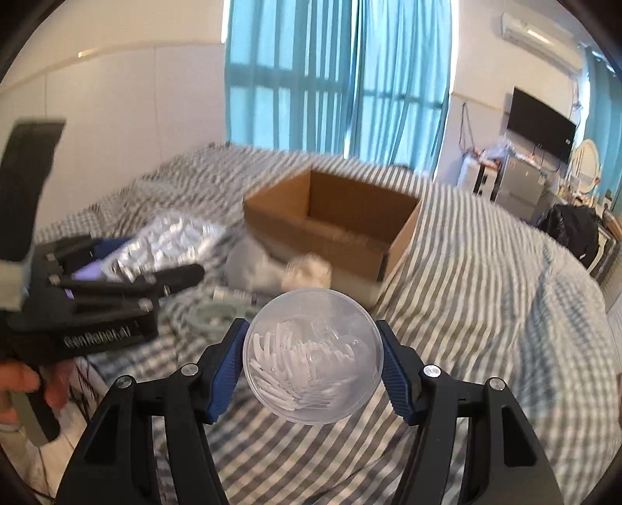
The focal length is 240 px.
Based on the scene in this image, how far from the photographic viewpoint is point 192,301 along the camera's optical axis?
0.31 metres

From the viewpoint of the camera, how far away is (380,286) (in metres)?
0.28

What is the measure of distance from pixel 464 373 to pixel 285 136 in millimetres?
1484

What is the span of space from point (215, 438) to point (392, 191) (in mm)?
432

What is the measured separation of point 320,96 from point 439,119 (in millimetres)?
1157

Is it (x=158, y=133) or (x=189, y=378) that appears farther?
(x=158, y=133)

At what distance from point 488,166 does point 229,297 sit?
1910 millimetres

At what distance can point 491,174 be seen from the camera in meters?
1.33

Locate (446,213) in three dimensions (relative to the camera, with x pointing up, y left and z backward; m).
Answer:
(0.111, -0.320, -0.492)

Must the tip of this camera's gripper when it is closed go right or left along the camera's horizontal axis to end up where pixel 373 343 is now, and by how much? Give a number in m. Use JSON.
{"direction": "right", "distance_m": 0.026}

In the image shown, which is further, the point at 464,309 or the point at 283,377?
the point at 464,309

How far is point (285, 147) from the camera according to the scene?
139.1cm

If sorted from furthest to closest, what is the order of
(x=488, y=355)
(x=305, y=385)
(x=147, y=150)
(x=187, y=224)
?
(x=147, y=150) > (x=488, y=355) > (x=187, y=224) > (x=305, y=385)

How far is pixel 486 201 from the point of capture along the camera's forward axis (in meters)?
0.54

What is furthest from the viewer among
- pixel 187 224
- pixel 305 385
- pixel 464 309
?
pixel 464 309

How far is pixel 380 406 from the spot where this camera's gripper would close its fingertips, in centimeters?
15.3

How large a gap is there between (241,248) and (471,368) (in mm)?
338

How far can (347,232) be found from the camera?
0.46 metres

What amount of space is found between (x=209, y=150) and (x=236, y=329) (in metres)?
0.90

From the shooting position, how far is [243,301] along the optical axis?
30.5 centimetres

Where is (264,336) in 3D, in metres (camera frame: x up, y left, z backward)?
(-0.032, 0.020, -0.099)

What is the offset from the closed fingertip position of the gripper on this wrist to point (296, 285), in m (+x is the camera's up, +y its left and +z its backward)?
(0.009, 0.017, -0.141)

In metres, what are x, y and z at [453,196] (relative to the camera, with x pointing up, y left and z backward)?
(0.173, -0.384, -0.548)

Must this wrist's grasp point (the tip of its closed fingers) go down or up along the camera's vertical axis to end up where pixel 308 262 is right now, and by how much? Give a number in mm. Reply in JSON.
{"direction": "up", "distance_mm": 34}

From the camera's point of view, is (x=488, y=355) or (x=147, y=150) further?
(x=147, y=150)

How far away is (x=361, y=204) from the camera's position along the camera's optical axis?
0.43 meters

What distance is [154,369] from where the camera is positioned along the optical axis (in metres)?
0.23
